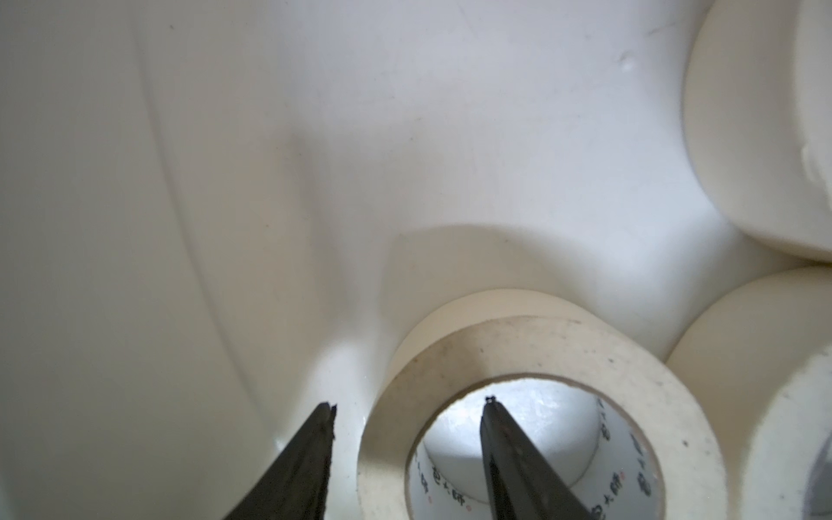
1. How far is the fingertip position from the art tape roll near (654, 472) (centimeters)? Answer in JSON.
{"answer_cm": 7.7}
